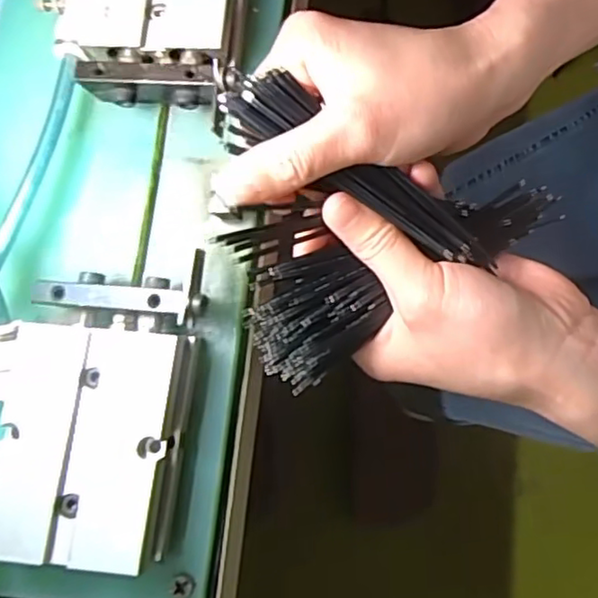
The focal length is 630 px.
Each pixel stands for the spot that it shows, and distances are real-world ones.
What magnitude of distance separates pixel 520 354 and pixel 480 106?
0.299ft

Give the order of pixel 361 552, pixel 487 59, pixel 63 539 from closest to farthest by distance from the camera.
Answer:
pixel 487 59 < pixel 63 539 < pixel 361 552

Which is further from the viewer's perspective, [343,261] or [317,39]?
[343,261]

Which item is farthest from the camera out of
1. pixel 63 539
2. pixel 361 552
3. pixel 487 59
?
pixel 361 552

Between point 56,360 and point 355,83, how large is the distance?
0.452ft

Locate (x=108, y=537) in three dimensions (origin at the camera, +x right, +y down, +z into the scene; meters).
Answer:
(-0.056, 0.073, 0.226)

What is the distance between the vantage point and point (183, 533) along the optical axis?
0.242 m

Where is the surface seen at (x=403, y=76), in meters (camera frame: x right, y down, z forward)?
(0.036, -0.077, 0.206)

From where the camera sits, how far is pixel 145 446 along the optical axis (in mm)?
227

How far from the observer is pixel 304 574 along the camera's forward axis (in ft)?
3.123

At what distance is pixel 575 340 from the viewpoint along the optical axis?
8.55 inches

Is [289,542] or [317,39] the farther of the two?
[289,542]

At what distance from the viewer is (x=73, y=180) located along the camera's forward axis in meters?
0.268

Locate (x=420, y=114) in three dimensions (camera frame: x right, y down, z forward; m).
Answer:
(0.043, -0.064, 0.208)

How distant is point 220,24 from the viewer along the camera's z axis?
0.233 meters

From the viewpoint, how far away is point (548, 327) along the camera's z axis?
215mm

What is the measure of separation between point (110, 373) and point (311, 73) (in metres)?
0.123

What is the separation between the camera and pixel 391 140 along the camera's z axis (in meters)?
0.210

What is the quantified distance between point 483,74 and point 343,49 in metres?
0.051

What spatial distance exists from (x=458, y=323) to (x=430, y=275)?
0.020m

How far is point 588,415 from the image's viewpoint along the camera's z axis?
21.4 cm

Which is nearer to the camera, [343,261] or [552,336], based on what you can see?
[552,336]

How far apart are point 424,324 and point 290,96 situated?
9.4 centimetres
